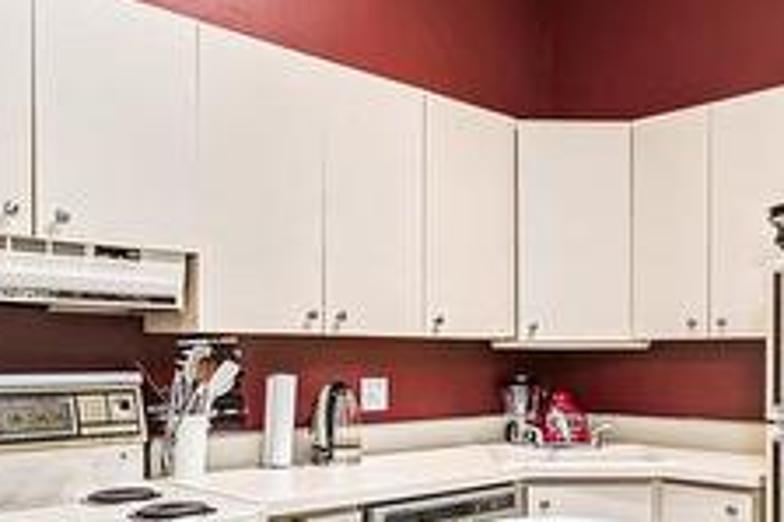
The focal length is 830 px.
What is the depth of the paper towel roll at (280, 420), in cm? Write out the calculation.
Edge pixels: (281, 372), (277, 468)
Actual size: about 30.7 cm
Apparent size = sqrt((281 - 277)^2 + (468 - 372)^2) = 96 px
Depth = focal length * actual size / apparent size = 830 * 30.7 / 96 = 265.4 cm
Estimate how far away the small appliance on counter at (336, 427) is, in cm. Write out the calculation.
Edge pixels: (334, 381), (337, 462)
Actual size: about 27.1 cm
Apparent size = sqrt((337 - 334)^2 + (462 - 381)^2) = 81 px
Depth = focal length * actual size / apparent size = 830 * 27.1 / 81 = 277.7 cm
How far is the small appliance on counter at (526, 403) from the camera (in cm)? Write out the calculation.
Edge pixels: (523, 371), (523, 443)
Actual size: about 30.8 cm
Apparent size = 443 - 371 = 72 px
Depth = focal length * actual size / apparent size = 830 * 30.8 / 72 = 355.1 cm
